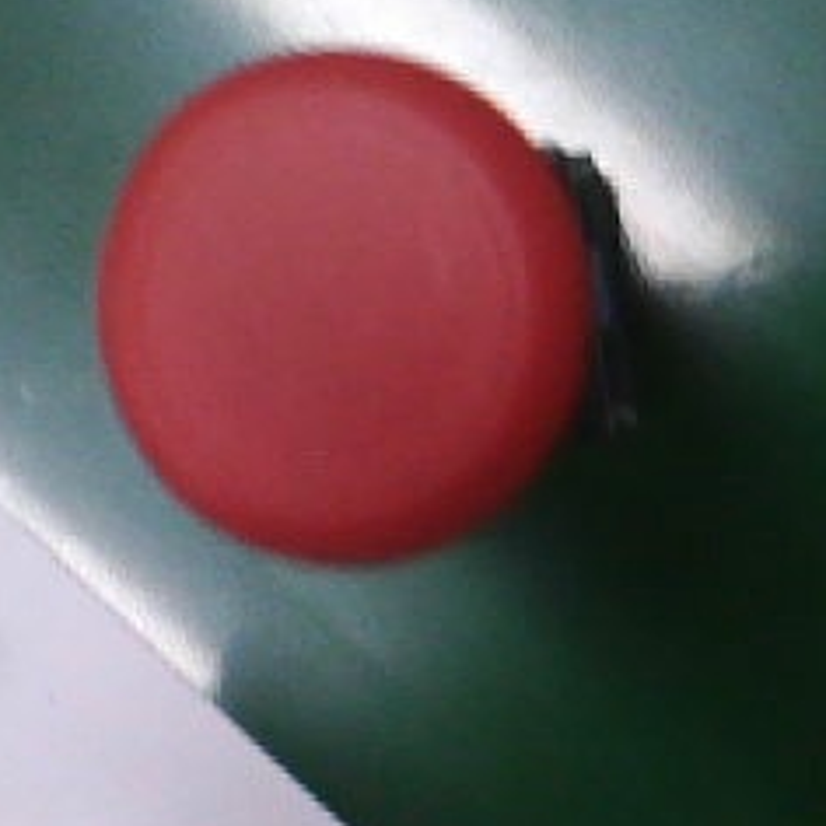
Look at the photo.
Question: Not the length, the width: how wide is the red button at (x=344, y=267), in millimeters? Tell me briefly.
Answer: To fit around the red button at (x=344, y=267), the fingers should spread 30 millimeters.

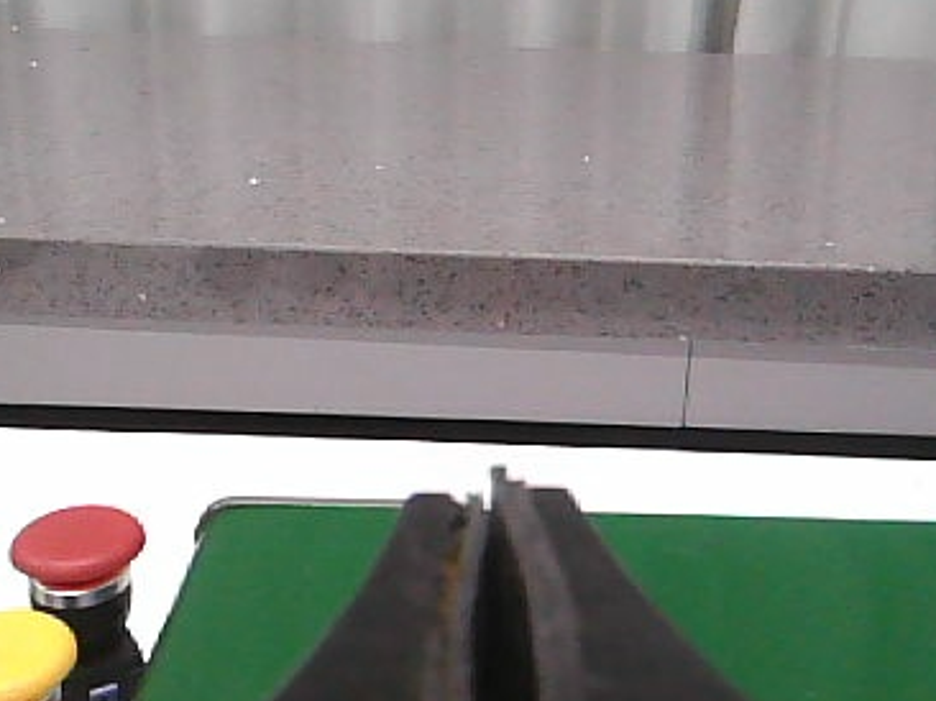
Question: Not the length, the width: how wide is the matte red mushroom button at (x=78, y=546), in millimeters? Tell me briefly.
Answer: To fit around the matte red mushroom button at (x=78, y=546), the fingers should spread 37 millimeters.

